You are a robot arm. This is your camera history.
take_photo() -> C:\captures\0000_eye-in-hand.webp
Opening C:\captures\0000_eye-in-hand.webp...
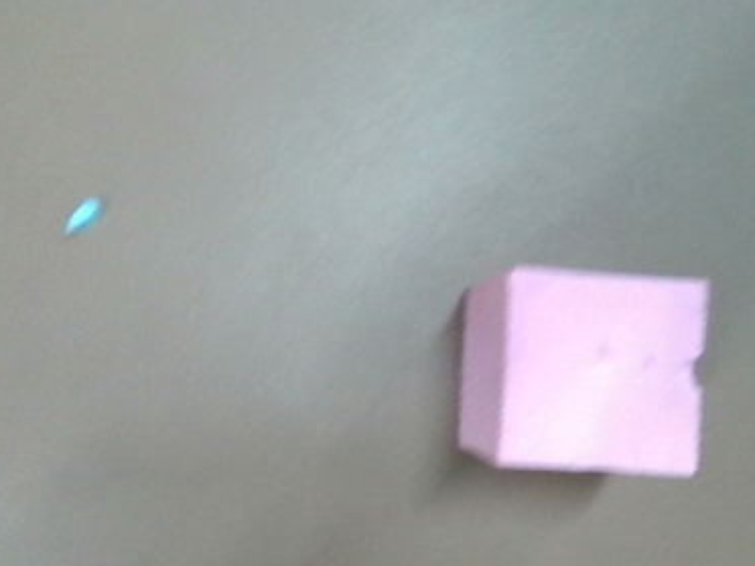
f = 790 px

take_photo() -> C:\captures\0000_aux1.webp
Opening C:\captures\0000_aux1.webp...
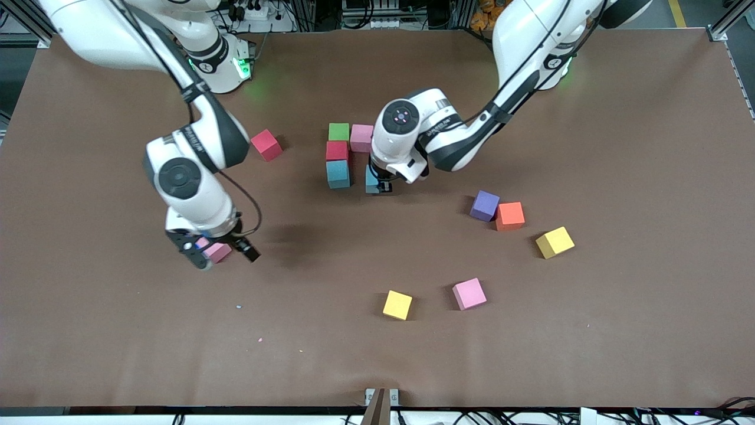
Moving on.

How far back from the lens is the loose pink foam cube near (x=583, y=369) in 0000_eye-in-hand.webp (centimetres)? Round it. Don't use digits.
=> twenty-four centimetres
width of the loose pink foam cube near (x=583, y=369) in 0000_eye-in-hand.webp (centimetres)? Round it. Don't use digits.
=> eight centimetres
